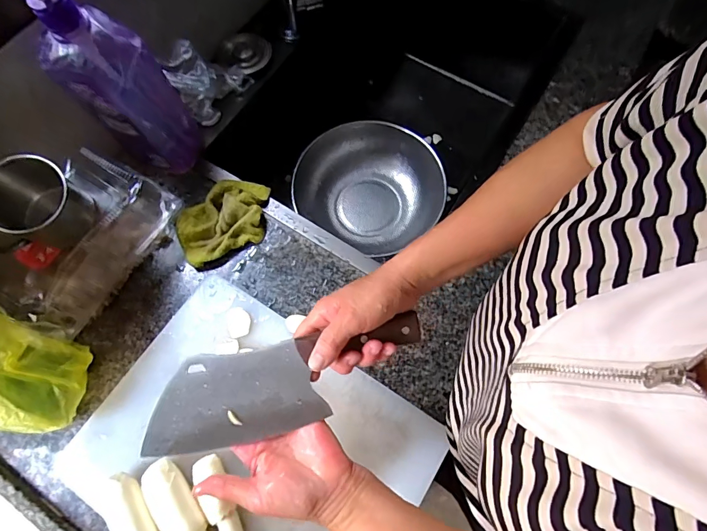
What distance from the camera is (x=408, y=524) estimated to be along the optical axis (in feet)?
1.042

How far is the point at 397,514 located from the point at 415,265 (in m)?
0.204

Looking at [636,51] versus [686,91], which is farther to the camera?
[636,51]

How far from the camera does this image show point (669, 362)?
0.188 metres

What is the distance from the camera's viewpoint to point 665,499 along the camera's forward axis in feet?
0.546

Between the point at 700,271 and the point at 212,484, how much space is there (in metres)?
0.363

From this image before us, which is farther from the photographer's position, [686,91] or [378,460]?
[378,460]

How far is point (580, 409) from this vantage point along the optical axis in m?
0.209

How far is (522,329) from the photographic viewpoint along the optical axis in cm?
27.7

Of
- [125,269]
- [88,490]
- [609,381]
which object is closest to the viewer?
[609,381]

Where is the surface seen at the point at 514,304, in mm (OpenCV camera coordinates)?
(116, 28, 291)

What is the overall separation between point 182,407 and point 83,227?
0.263 m

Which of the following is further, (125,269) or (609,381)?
(125,269)

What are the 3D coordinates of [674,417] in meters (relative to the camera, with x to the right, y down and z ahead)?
(0.143, 0.067, 0.180)

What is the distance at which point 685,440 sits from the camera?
17.2 cm

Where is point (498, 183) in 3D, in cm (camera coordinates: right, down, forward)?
(12.4, -7.0, 34.6)

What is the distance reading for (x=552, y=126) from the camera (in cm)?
63.1

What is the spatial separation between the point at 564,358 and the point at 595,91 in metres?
0.632

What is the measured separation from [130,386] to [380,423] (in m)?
0.303

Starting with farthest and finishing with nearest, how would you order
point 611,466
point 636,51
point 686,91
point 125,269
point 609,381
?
point 636,51, point 125,269, point 686,91, point 609,381, point 611,466

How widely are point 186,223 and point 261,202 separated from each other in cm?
10.4

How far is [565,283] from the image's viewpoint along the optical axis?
0.804 feet

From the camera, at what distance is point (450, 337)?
0.517 m
